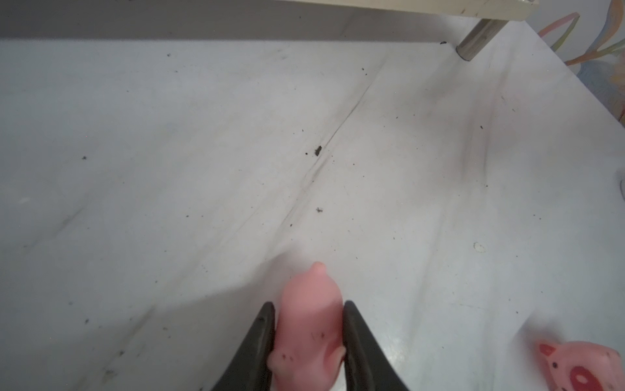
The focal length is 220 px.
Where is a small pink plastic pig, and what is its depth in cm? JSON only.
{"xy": [307, 356], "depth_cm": 7.6}
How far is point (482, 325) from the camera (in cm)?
13.7
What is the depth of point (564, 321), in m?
0.16
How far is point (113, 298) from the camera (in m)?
0.09
